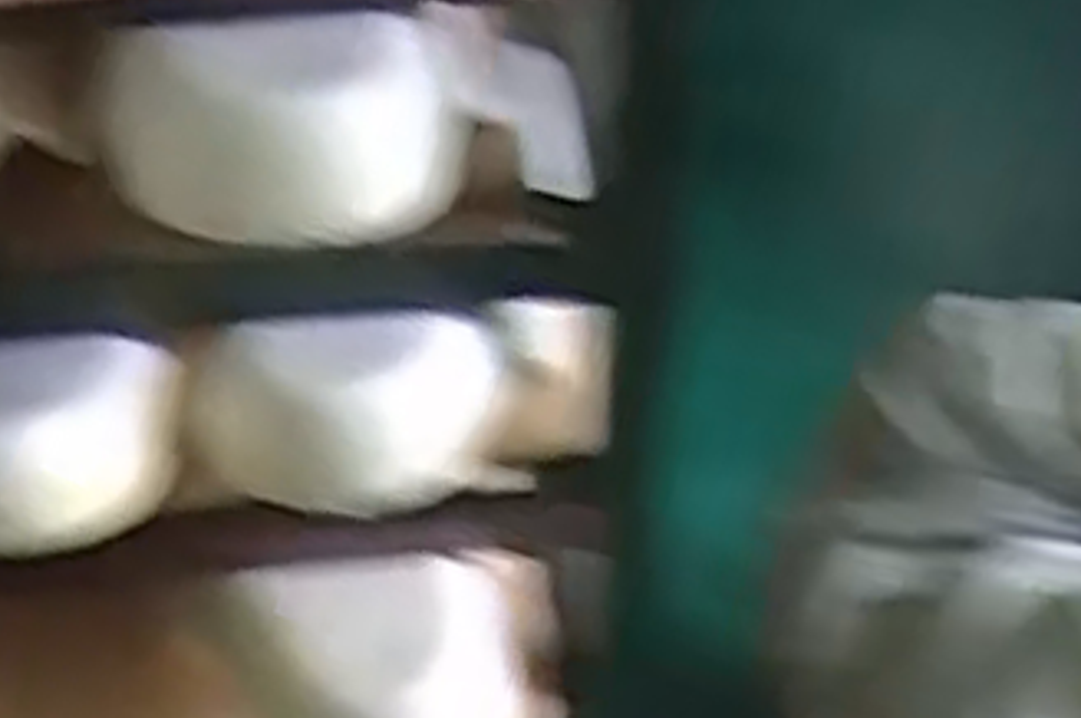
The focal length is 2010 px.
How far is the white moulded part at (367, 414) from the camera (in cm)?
95.8
